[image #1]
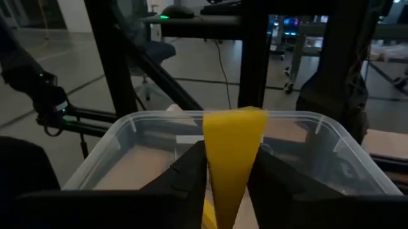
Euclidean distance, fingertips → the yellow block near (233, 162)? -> 2.5 centimeters
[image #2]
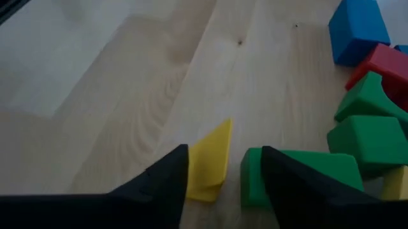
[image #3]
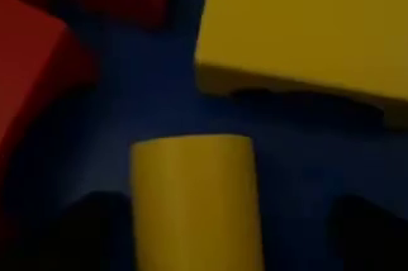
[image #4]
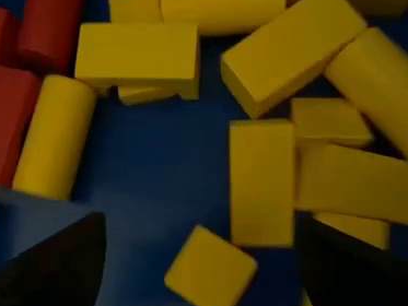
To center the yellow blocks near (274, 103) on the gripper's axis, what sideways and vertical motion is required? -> right 4.2 centimeters, up 2.5 centimeters
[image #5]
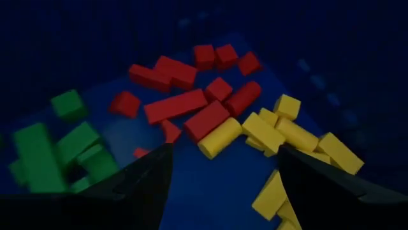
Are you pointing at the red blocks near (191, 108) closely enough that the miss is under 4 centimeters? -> no
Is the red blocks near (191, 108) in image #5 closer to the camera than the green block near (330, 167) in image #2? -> no
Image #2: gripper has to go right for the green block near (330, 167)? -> yes
